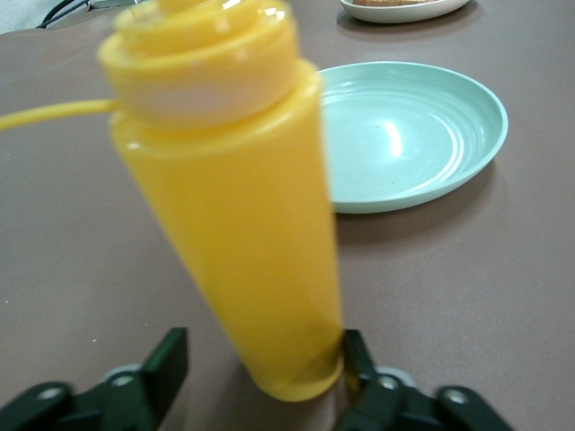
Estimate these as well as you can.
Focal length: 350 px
1. With respect to the camera, is the yellow plastic squeeze bottle moved farther or closer when it's brought to the mint-green plate located at (414, 129)?
farther
2. down or up in the image to bring the gripper closer to the yellow plastic squeeze bottle?
up
3. In terms of the image's left and right, which way does the yellow plastic squeeze bottle go to reach the mint-green plate located at (414, 129)?
right
